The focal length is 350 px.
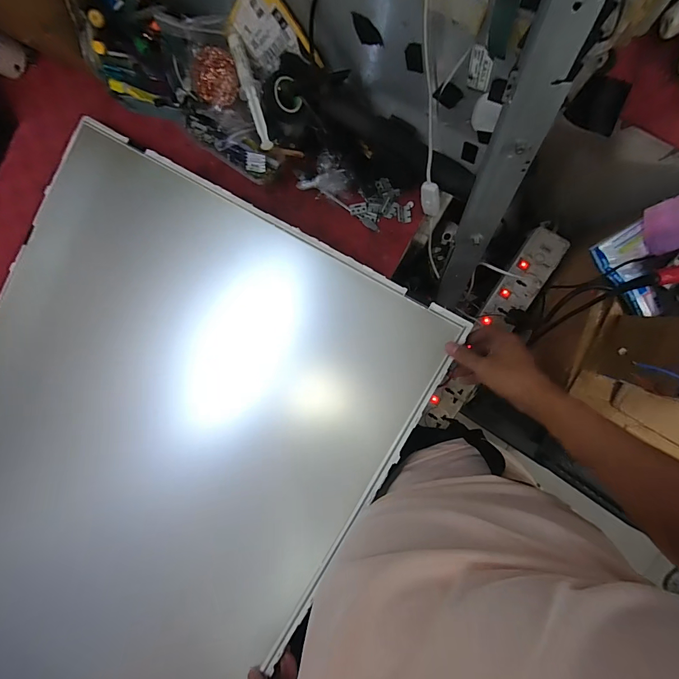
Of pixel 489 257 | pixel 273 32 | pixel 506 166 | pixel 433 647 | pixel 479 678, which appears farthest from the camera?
pixel 489 257

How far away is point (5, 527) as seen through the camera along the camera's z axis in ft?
2.298

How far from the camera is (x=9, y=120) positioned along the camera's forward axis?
2.126 ft

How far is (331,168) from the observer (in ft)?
1.685

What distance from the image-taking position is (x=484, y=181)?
14.35 inches

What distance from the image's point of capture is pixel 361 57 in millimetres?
395

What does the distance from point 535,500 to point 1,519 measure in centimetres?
94.3

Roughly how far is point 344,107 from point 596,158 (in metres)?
0.392

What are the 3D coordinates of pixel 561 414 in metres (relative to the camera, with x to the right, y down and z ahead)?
(0.223, 0.076, 0.356)

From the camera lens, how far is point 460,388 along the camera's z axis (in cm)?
62.4

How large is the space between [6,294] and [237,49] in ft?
1.739

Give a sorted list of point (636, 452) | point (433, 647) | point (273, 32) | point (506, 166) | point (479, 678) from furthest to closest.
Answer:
point (273, 32) > point (506, 166) > point (636, 452) > point (433, 647) > point (479, 678)

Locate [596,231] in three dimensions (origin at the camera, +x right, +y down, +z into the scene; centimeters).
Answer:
(48.0, -20.1, 65.9)

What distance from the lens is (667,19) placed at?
0.362 meters

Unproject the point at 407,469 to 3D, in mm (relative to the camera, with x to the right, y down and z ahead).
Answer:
(100, 191, 516)

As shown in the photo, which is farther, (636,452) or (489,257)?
(489,257)

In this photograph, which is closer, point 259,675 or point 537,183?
point 259,675

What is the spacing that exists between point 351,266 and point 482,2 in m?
0.293

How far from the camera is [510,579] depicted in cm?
22.6

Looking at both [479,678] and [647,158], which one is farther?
[647,158]

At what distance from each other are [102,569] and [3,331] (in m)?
0.556

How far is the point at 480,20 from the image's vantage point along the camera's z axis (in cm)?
28.0

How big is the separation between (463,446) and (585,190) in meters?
0.486
